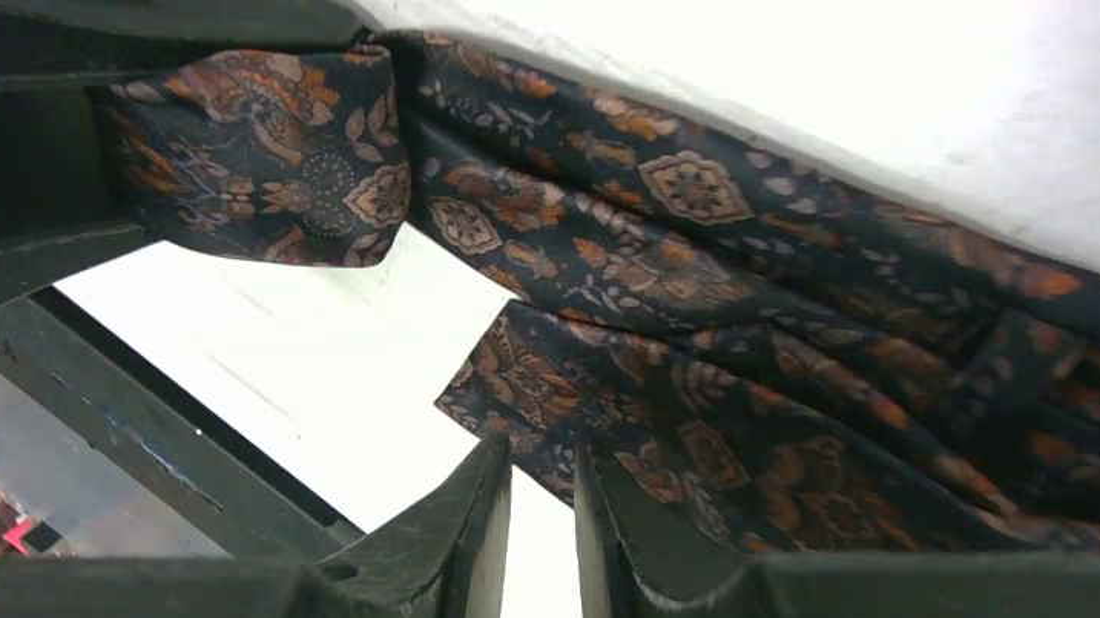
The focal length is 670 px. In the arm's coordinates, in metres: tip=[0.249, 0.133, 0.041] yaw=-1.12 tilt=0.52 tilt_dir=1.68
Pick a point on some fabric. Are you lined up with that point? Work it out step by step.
Fabric: pixel (858, 382)
Going straight down, the gripper lands at: (583, 390)
Error right in the picture ≈ 0.057 m
Error up in the picture ≈ 0.029 m
Picture right, in the arm's axes = (cos(yaw), sin(yaw)) = (cos(-1.12), sin(-1.12)) = (0.436, -0.900)
Picture up, in the arm's axes = (-sin(yaw), cos(yaw)) = (0.900, 0.436)
Move = error right · picture right + error up · picture up = 0.057 · (0.436, -0.900) + 0.029 · (0.900, 0.436) = (0.051, -0.039) m
Target = tip + move = (0.249, 0.133) + (0.051, -0.039) = (0.300, 0.094) m
Distance to move = √(0.051² + (-0.039)²) = 0.064 m
Lined up (within 0.02 m)? 0.064 ≥ 0.02, so no
